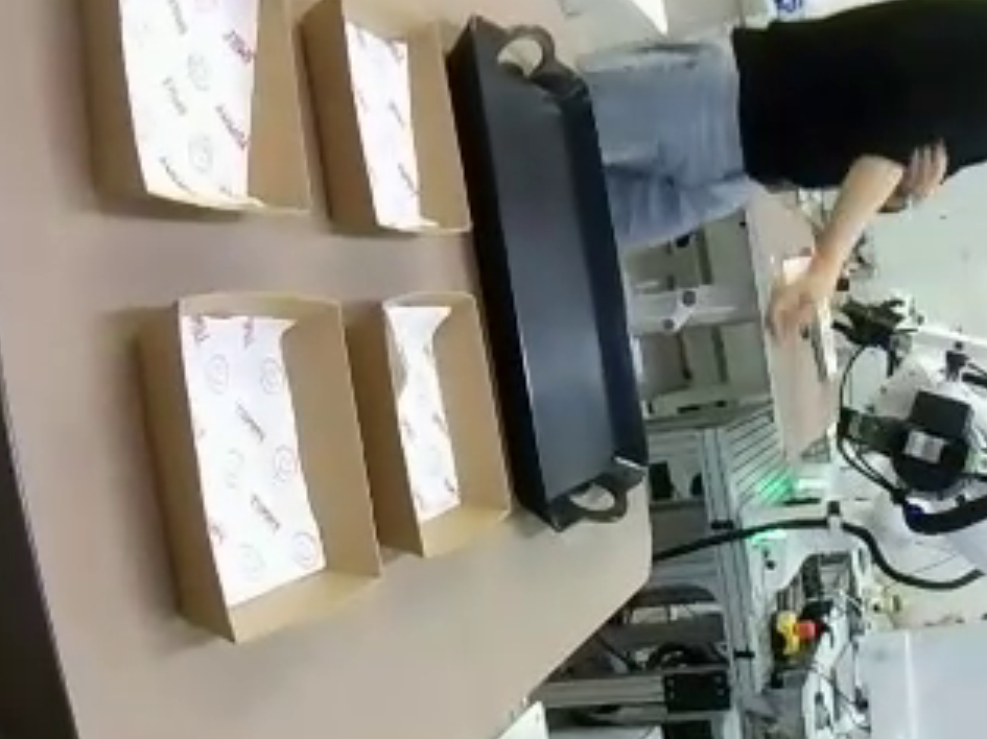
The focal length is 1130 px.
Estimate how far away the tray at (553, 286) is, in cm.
95.3
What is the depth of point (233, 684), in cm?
48.8
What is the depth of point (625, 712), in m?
2.57
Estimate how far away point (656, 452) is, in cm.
249.2
